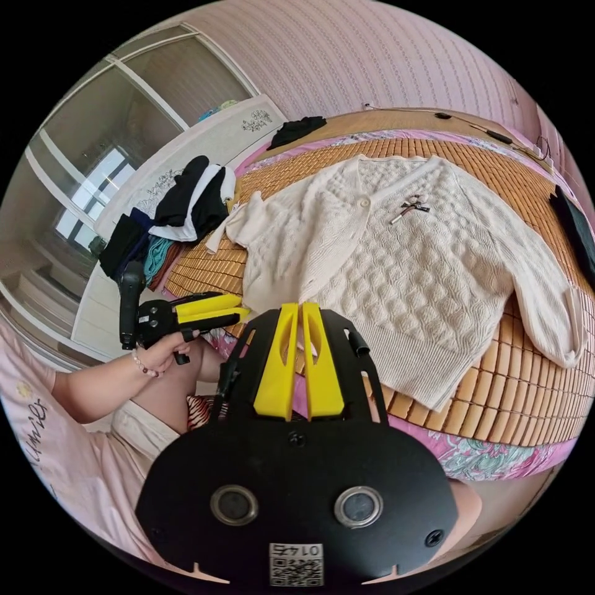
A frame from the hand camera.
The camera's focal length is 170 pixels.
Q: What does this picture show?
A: A fisheye view shows a cream knit cardigan spread on a bamboo-style mat on a bed, with a person holding a black and yellow gripper and another such gripper in the foreground.
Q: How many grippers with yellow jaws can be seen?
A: There are two grippers with yellow jaws.
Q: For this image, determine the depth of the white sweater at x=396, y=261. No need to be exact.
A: 250 mm.
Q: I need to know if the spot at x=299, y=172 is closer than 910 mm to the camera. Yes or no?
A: Yes.
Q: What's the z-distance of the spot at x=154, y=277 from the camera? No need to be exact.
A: 644 mm.
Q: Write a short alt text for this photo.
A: Cream cardigan laid out on a bed beside two handheld grippers.
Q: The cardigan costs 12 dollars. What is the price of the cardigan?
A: 12 dollars
